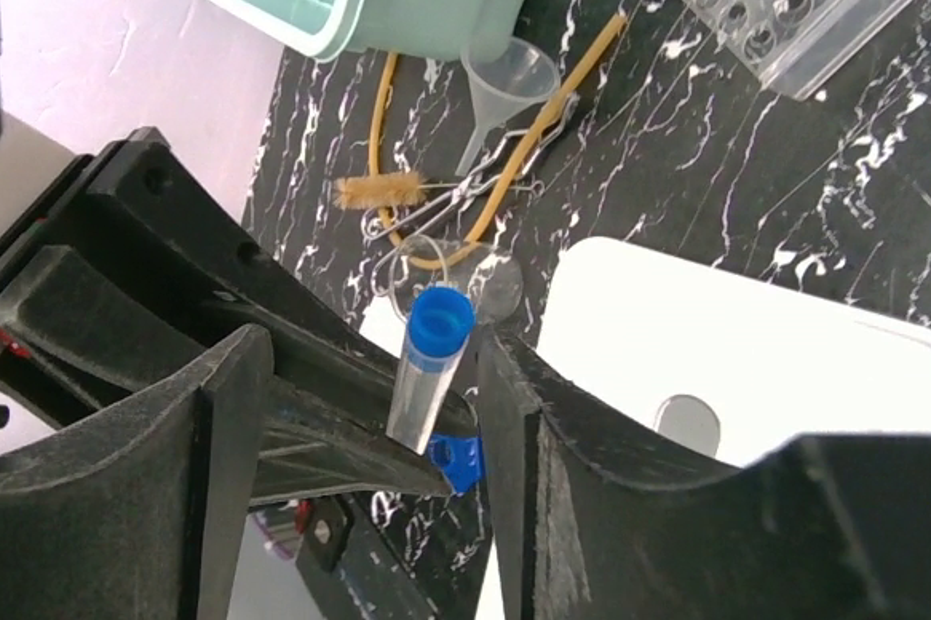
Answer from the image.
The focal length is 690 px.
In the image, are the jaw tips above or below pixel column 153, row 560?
In the image, the jaw tips are above pixel column 153, row 560.
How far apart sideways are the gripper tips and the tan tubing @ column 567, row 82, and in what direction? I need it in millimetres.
Best guess: 107 mm right.
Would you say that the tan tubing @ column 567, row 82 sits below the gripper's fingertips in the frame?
No.
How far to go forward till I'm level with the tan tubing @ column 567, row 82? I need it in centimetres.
I'd say 26.0 cm.
